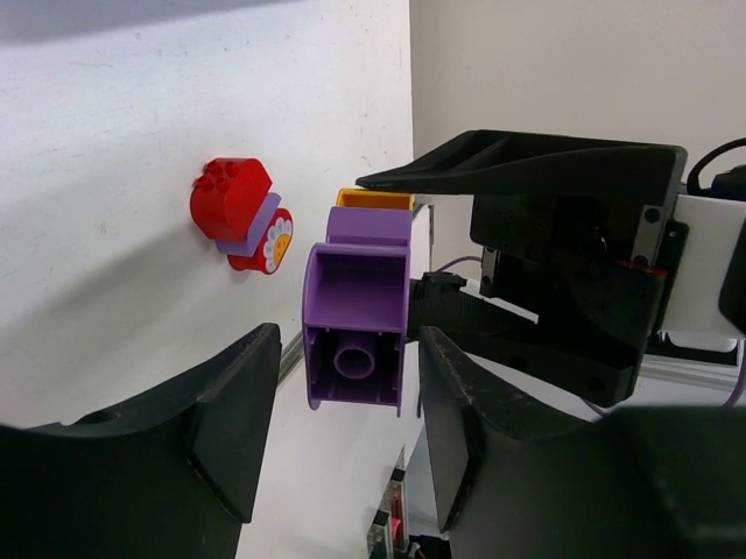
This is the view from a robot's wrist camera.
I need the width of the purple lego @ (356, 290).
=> Approx. 32 millimetres.
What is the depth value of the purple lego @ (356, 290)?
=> Approx. 150 millimetres.
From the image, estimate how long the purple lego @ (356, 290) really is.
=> Approx. 72 millimetres.
